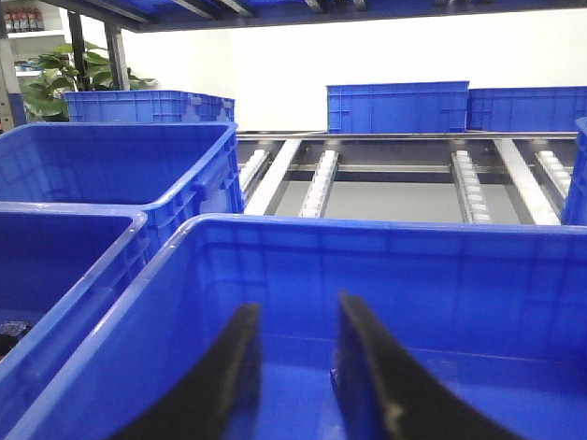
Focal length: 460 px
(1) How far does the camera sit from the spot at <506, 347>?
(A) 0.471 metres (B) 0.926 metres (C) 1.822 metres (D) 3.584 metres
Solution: (A)
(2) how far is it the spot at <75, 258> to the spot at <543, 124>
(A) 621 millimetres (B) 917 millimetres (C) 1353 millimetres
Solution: (C)
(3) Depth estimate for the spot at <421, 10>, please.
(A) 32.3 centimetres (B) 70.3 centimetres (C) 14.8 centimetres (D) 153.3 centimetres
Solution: (D)
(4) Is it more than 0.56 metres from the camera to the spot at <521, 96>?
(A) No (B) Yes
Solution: (B)
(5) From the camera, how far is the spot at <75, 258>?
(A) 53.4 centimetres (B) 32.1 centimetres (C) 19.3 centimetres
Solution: (A)
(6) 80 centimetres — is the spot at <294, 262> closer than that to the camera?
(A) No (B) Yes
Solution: (B)
